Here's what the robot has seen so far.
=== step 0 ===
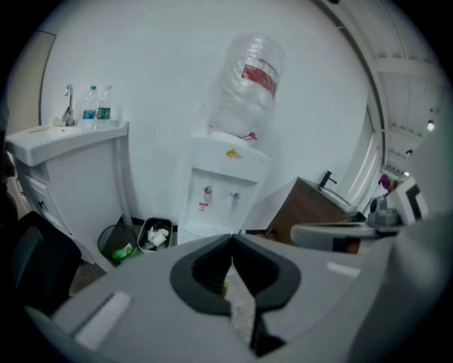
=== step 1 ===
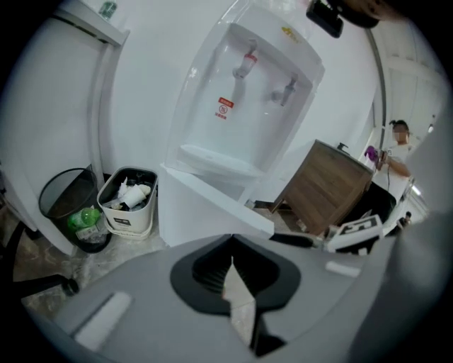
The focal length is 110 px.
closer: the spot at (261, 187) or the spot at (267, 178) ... spot at (267, 178)
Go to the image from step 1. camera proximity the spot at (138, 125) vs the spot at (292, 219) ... spot at (138, 125)
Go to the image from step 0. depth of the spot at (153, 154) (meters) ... 0.482
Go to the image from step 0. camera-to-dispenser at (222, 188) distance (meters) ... 0.400
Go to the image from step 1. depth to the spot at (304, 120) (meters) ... 0.515
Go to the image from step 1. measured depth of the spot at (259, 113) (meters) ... 0.225
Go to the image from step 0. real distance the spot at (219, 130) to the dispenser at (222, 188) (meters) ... 0.210
